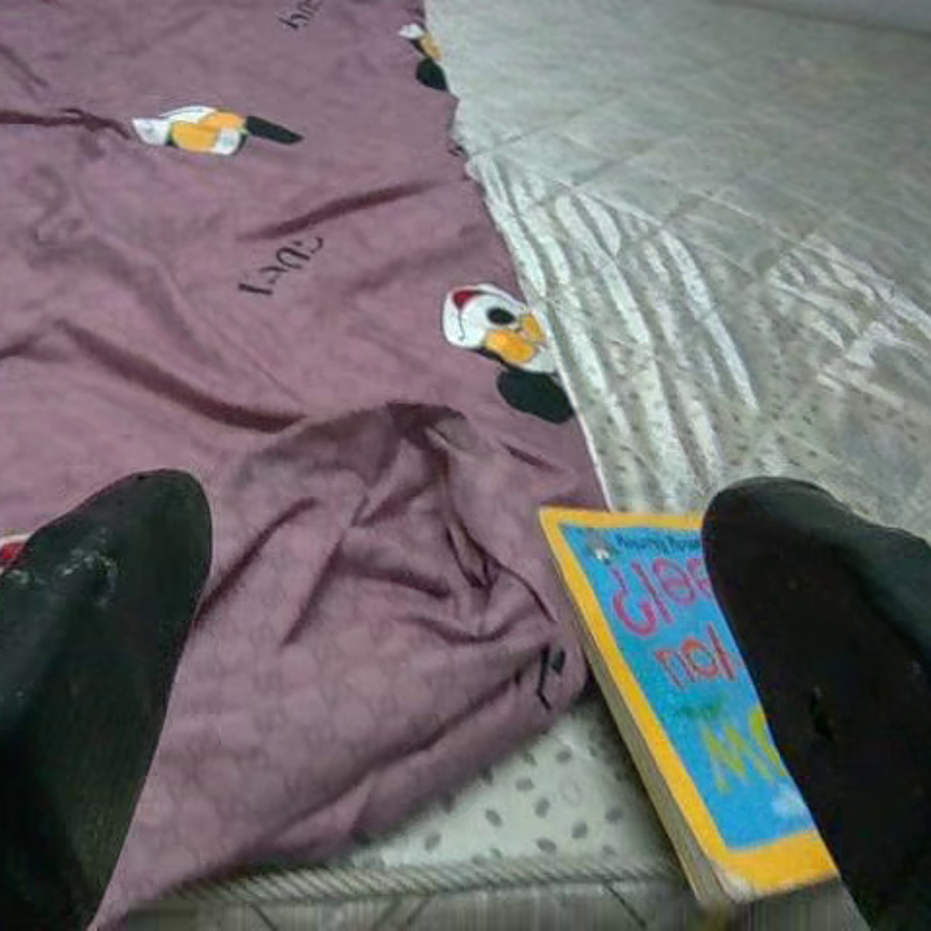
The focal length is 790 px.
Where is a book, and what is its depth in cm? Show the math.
Pixel: (699, 726)
Opposite edges: (616, 515), (764, 895)
Size in the image = √((764 − 616)² + (895 − 515)²) = 408 px
Real size ≈ 18.4 cm
Depth = focal length × real size / size in the image = 790 × 18.4 / 408 = 35.6 cm
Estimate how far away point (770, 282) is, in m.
0.674
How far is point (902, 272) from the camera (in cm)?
73.0
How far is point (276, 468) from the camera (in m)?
0.357
